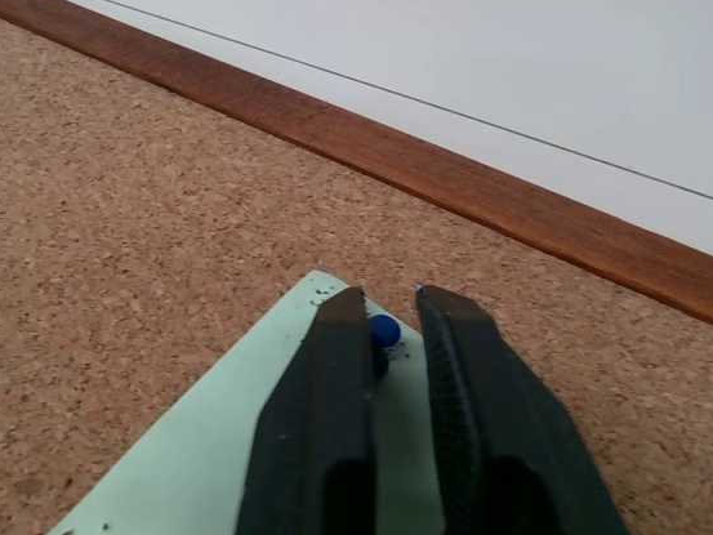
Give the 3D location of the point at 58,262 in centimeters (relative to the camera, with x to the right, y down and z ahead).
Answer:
(-6.6, -0.1, 10.9)

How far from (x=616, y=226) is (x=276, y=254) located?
82mm

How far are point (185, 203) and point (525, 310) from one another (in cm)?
8.3

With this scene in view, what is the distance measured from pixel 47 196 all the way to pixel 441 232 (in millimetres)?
96

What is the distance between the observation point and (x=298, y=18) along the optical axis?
191 millimetres

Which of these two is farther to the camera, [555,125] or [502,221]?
[555,125]

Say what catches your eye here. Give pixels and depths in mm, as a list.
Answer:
- green note (199, 464): 87 mm
- blue pushpin (384, 330): 92 mm

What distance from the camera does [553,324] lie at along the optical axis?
0.11m

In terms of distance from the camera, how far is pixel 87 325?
10.1 cm

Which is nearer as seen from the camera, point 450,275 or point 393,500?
point 393,500

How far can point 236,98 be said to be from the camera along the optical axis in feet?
0.47

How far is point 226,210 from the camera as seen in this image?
12.1 cm

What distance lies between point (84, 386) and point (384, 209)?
2.97 inches

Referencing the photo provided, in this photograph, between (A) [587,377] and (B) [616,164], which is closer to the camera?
(A) [587,377]

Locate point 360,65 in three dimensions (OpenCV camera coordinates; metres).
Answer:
(0.001, -0.072, 0.178)

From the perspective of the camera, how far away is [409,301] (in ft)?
0.36

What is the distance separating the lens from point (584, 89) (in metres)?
0.17

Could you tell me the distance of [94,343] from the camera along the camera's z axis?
0.325 ft
